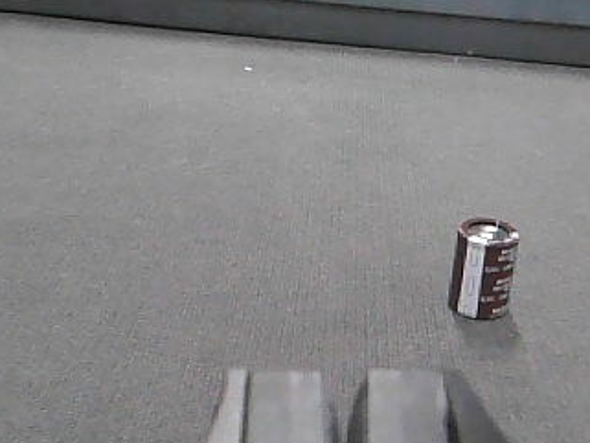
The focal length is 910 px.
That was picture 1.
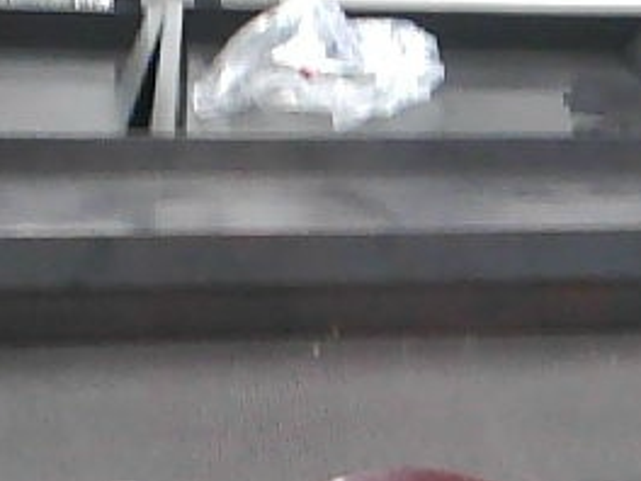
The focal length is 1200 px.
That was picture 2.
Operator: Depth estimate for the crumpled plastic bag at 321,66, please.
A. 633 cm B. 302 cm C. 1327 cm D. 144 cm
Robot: D
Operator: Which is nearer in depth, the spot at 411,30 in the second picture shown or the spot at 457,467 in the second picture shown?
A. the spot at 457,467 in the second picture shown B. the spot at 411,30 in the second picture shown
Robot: A
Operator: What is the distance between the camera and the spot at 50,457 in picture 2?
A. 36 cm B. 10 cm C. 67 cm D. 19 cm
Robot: C
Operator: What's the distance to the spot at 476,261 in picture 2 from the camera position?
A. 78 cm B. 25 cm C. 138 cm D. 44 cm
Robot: A
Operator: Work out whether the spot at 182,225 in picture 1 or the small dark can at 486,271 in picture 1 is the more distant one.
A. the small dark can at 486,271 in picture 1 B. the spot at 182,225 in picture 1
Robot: B
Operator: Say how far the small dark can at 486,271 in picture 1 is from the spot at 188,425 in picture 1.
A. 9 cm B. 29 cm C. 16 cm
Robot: C
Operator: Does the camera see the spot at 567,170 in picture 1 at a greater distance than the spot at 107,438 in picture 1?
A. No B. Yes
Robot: B
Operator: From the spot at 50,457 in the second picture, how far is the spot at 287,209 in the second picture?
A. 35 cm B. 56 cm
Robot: A
